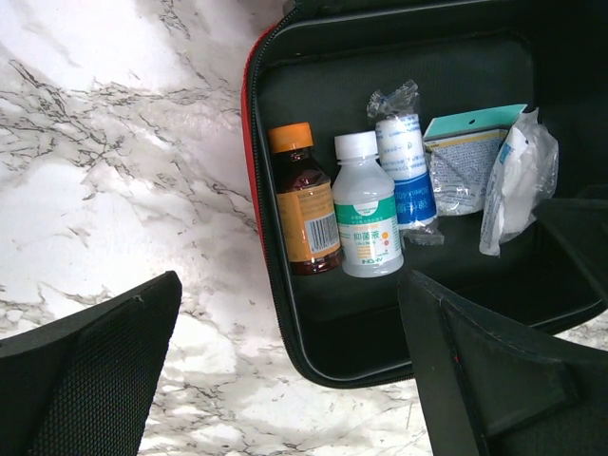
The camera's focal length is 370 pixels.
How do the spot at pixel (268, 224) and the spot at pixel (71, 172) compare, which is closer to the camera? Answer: The spot at pixel (268, 224).
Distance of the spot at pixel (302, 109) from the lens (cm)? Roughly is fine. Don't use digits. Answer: Twenty-seven centimetres.
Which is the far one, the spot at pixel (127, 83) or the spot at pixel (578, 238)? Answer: The spot at pixel (127, 83).
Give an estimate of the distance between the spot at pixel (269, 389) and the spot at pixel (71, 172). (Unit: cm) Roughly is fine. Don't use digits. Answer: Twenty-three centimetres.
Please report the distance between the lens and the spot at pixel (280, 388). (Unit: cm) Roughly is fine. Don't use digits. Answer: Thirty-three centimetres.
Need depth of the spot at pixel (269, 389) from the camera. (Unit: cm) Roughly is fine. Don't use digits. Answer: Thirty-three centimetres.
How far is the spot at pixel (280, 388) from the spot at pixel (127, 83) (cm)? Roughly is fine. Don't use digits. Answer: Twenty-seven centimetres.
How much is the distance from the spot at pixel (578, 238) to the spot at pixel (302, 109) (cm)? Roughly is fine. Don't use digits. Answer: Nineteen centimetres.
